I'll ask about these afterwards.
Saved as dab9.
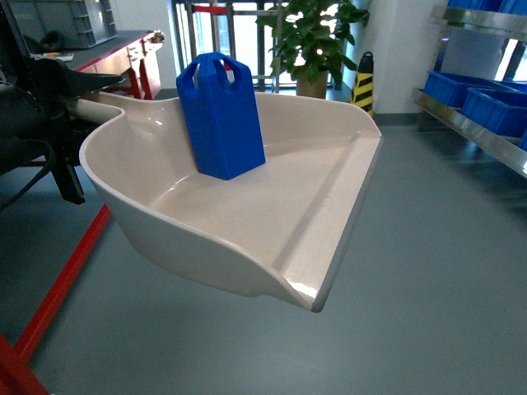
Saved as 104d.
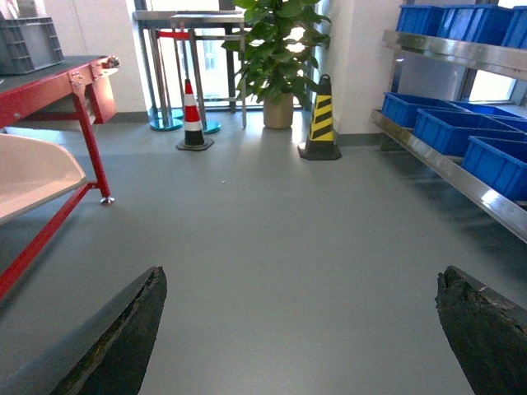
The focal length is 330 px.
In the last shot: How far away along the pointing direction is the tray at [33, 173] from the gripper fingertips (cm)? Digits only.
18
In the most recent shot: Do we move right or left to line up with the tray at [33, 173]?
left
